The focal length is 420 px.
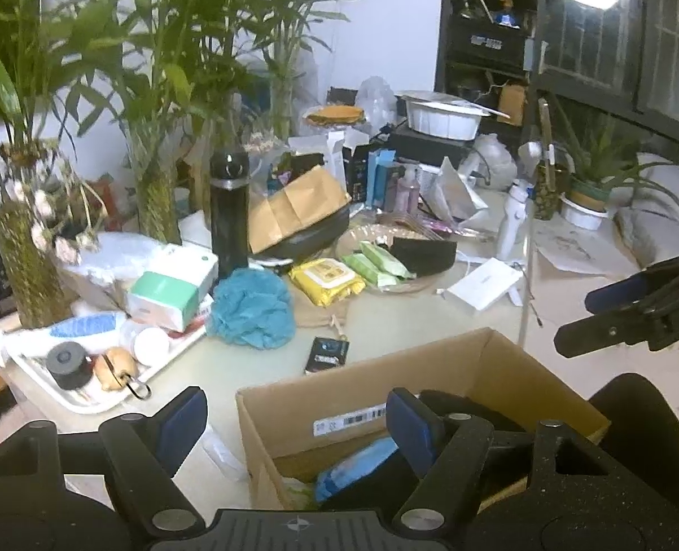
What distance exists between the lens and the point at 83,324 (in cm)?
51.6

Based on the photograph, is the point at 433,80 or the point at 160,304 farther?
the point at 433,80

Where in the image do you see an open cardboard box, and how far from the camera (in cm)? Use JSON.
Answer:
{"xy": [420, 369], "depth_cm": 37.3}

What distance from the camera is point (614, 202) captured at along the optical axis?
176.1 centimetres

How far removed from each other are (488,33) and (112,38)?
134.8 cm

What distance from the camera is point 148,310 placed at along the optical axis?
538mm

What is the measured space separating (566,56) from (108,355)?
249.8 centimetres

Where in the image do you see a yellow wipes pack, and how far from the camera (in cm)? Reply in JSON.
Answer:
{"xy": [327, 276], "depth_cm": 69.8}

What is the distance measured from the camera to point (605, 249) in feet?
4.91

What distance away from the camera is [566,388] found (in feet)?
1.06

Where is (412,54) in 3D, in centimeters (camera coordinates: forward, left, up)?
(147.3, -30.5, 86.6)

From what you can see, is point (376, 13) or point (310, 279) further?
point (376, 13)

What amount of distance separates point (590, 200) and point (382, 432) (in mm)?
1712

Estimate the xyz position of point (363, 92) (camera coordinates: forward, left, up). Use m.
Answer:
(1.278, -0.089, 0.596)

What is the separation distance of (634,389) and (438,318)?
0.36 m

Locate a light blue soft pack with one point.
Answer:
(358, 468)

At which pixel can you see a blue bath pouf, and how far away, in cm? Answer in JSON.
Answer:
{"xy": [252, 307], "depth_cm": 55.0}

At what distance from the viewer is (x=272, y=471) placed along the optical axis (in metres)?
0.24

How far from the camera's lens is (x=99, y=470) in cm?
7.9

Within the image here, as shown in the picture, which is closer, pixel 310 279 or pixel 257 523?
pixel 257 523

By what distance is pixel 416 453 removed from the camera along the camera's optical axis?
10.9 centimetres
